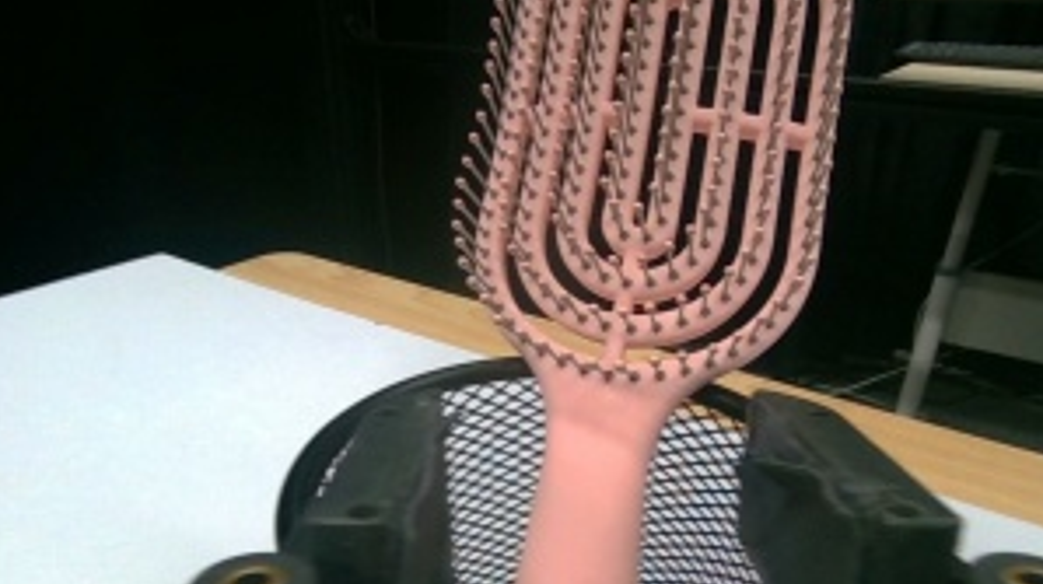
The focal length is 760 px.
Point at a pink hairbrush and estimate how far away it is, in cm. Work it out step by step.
Position in the image: (638, 61)
Endpoints: (481, 297), (776, 339)
Span in the image = sqrt((776 - 481)**2 + (339 - 297)**2) = 298 px
Physical span ~ 5.8 cm
Depth = focal length * physical span / span in the image = 760 * 5.8 / 298 = 14.8 cm
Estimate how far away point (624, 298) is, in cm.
14.7
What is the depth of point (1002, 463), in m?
0.338
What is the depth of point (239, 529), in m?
0.261
